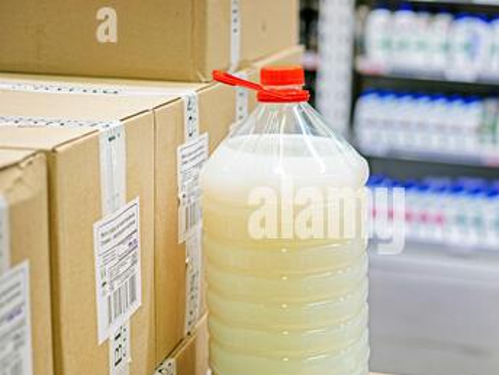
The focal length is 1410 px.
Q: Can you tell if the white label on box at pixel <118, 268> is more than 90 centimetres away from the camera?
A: yes
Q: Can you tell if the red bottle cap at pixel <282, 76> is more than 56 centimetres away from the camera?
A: yes
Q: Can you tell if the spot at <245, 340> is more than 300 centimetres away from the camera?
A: no
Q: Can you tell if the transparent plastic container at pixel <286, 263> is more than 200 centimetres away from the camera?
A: no
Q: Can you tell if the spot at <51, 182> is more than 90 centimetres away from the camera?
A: yes
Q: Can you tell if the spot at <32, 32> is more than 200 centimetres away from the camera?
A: no
